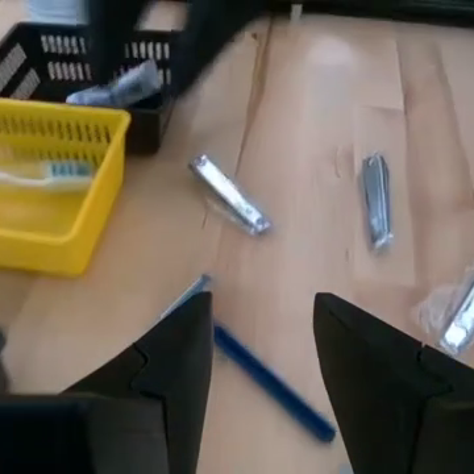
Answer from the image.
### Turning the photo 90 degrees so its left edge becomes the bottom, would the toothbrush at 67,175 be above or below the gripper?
below

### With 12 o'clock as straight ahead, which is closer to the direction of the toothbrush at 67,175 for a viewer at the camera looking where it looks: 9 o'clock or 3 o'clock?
9 o'clock

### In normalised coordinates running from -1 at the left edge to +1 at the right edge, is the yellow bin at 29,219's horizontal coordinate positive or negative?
negative

